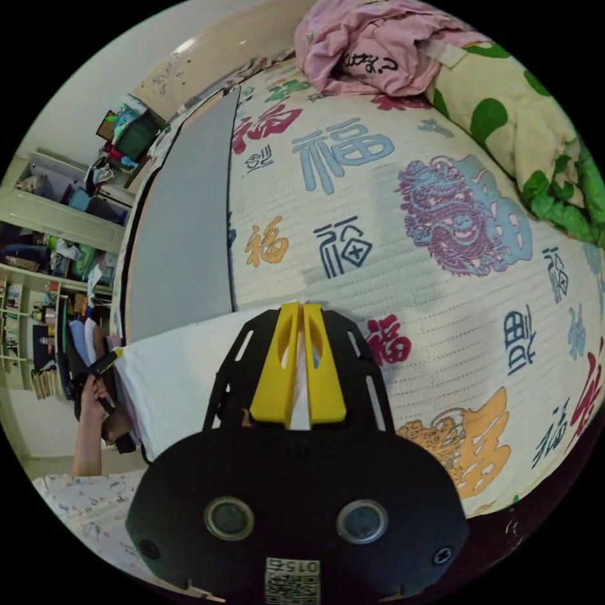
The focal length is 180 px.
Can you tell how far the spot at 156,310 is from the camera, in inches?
About 13.9 in

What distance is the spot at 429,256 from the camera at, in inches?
About 7.1 in

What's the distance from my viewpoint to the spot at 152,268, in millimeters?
About 399 mm

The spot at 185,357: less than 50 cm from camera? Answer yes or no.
Yes

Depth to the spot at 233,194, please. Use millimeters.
About 317 mm

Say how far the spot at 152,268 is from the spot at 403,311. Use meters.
About 0.573 m

